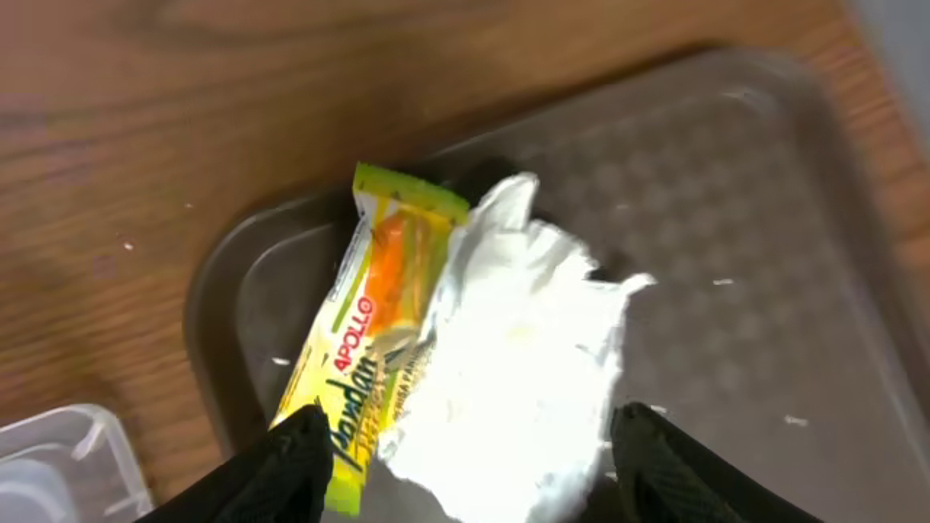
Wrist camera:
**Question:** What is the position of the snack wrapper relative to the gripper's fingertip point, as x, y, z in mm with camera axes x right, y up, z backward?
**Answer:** [-39, 7, -98]

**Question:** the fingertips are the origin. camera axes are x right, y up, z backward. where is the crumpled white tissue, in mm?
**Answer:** [17, -8, -98]

